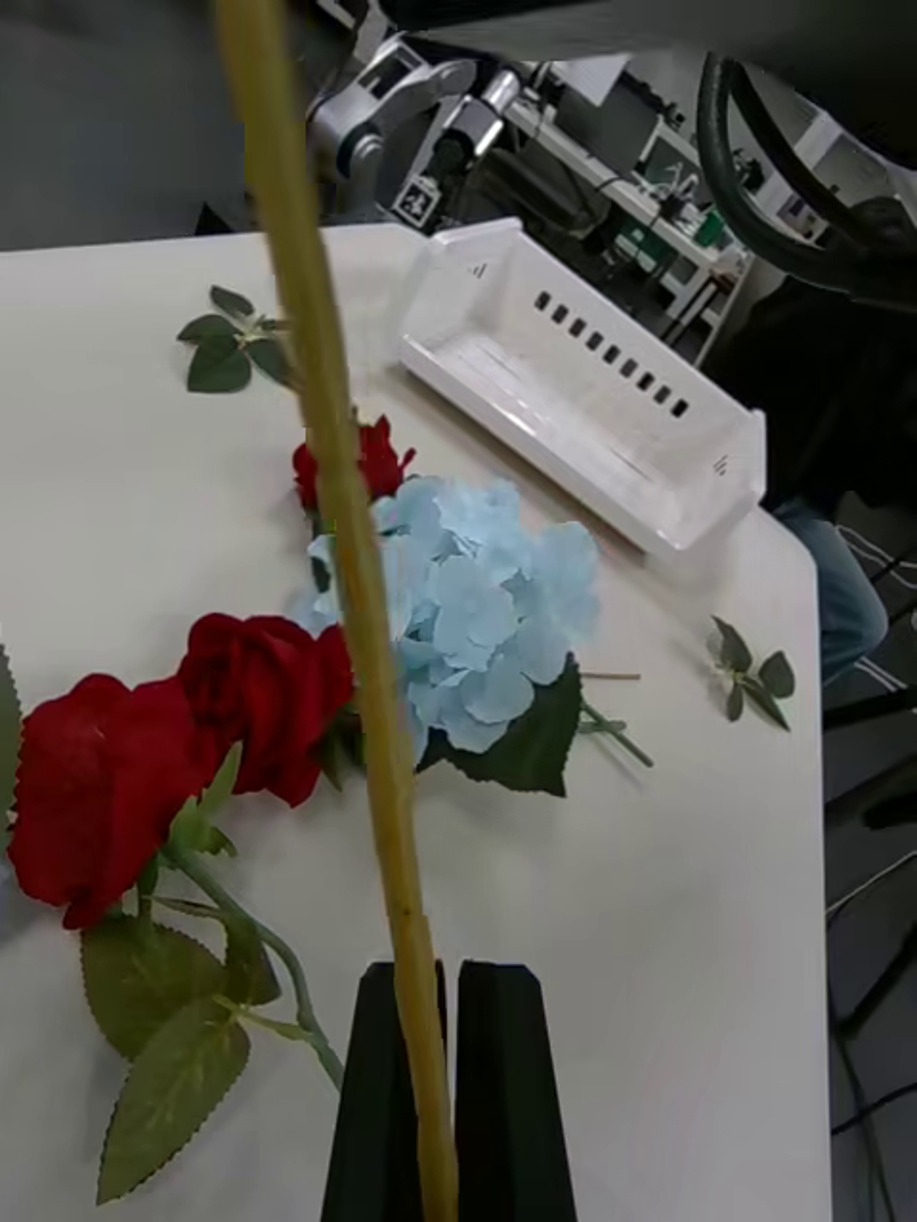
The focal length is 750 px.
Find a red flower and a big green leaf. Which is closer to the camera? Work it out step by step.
Red flower: pixel (277, 690), depth ≈ 31.2 cm
Big green leaf: pixel (199, 1054), depth ≈ 23.5 cm
Depths: 23.5 < 31.2
Closer to the camera: big green leaf
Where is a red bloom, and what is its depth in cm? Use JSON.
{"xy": [381, 468], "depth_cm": 48.5}
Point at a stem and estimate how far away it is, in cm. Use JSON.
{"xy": [191, 867], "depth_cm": 26.6}
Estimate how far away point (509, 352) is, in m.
0.878
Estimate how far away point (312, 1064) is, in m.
0.283
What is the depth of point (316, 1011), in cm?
29.7
